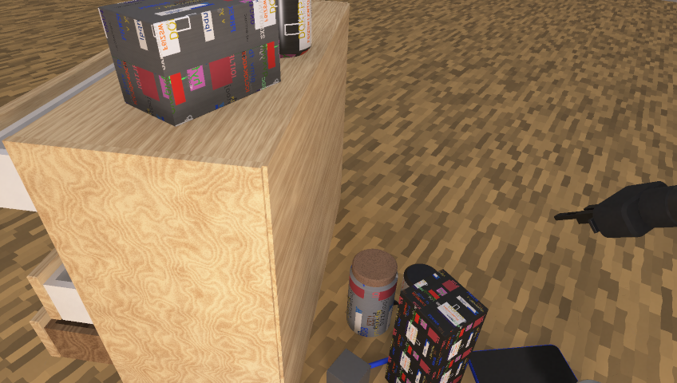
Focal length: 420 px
* **further back: the box located at (192, 53) or the point at (27, 232):** The point at (27, 232)
* **the point at (633, 44) depth from viewpoint:** 200.4cm
* **foreground pick, the point at (134, 45) vs the point at (352, 319):** The point at (134, 45)
* **camera proximity the point at (546, 315) vs the point at (562, 381):** The point at (562, 381)
* **lens-to-jar located at (371, 292) distance:** 59.9cm
* **distance camera to the point at (614, 355):** 65.7cm
